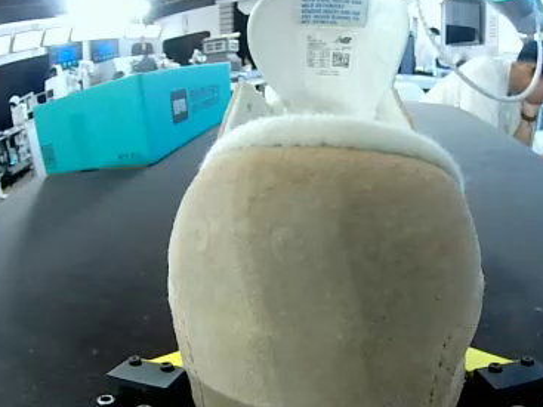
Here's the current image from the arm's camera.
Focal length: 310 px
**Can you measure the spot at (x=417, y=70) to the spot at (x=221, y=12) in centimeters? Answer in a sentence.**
The Euclidean distance from the spot at (x=417, y=70) to the spot at (x=221, y=12) measures 433.7 centimetres.

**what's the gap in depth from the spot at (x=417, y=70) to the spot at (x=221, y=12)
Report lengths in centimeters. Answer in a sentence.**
From the viewpoint, the spot at (x=221, y=12) is farther than the spot at (x=417, y=70) by approximately 233.1 centimetres.

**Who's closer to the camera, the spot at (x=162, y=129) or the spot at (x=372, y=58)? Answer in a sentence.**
Between the spot at (x=372, y=58) and the spot at (x=162, y=129), the nearer to the camera turns out to be the spot at (x=372, y=58).

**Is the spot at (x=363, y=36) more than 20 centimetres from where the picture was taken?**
No.

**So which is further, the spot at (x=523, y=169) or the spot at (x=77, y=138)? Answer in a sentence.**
Of the spot at (x=523, y=169) and the spot at (x=77, y=138), the more distant from the viewpoint is the spot at (x=77, y=138).

